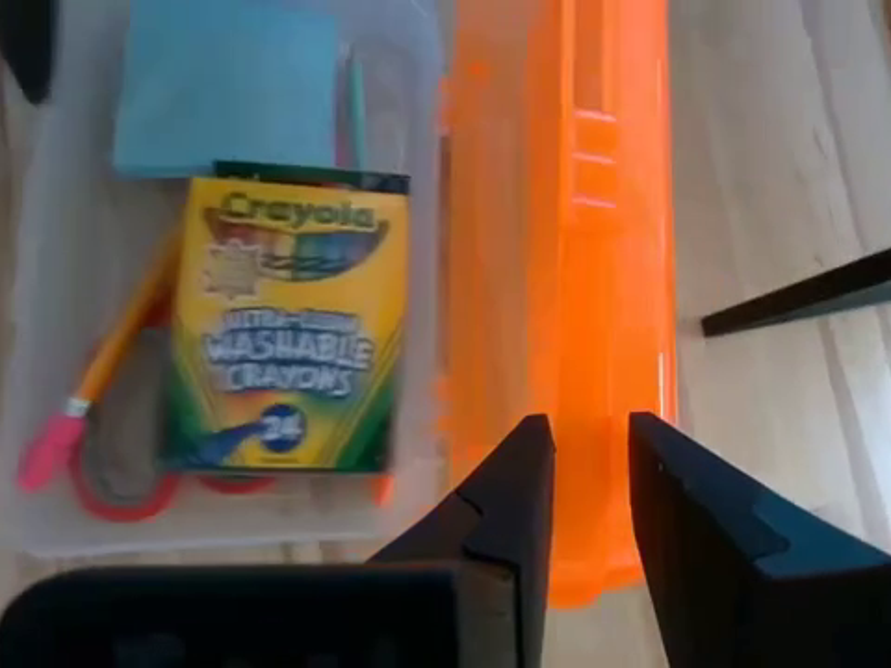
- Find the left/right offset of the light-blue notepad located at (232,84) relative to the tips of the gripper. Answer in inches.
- Left 4.6 inches
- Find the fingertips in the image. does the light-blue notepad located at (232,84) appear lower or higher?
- Higher
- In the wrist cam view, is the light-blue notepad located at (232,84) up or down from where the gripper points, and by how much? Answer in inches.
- Up 2.5 inches
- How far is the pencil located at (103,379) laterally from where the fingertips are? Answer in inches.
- Left 6.6 inches
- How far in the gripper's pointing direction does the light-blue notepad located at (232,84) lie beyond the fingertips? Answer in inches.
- 5.0 inches
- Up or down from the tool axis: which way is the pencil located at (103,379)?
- Down
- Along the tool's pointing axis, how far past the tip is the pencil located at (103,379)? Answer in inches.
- 4.0 inches
